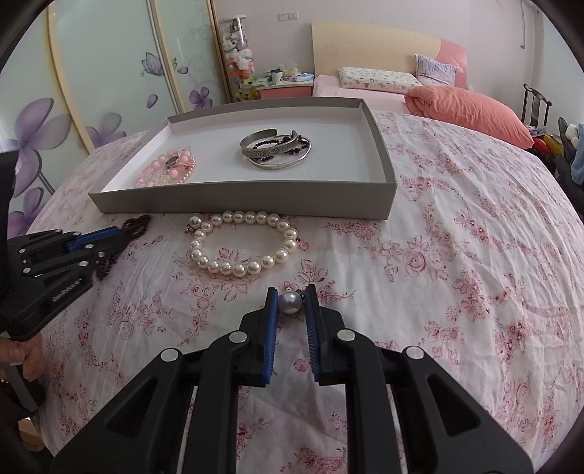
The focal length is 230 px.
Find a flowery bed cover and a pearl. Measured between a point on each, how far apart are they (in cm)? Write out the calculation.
Flowery bed cover: at (471, 272), depth ≈ 12.1 cm
Pearl: at (288, 300), depth ≈ 12.1 cm
Gap across the image ≈ 13.0 cm
Depth gap = 12.1 − 12.1 = 0.0 cm
Straight-line distance = √(gap across the image² + depth gap²) = √(13.0² + 0.0²) = 13.0 cm
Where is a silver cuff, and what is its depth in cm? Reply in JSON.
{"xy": [254, 154], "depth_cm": 21.7}
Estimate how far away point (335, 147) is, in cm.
23.2
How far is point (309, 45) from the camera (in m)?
1.46
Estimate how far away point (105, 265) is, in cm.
15.9
